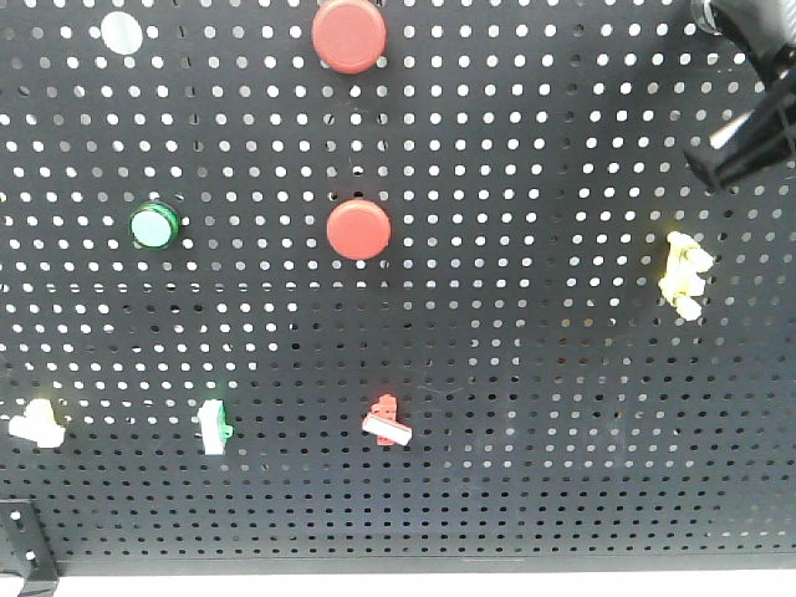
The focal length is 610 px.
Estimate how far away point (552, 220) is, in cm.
39.3
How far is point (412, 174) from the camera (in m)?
0.38
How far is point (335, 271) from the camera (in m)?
0.41
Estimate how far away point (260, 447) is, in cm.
47.0
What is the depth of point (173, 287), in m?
0.41
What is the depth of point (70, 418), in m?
0.46
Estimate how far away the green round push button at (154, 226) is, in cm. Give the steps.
Real size ≈ 2.9 cm
Edges: (154, 202), (154, 249)
Size in the image = 249 - 202 = 47 px
Depth = focal length × real size / size in the image = 610 × 2.9 / 47 = 37.6 cm
